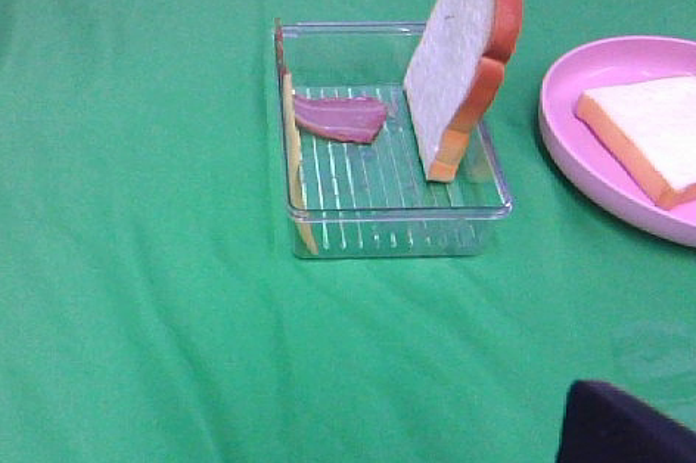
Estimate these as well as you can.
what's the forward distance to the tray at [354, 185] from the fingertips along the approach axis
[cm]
38.0
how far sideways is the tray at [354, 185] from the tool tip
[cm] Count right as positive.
6.5
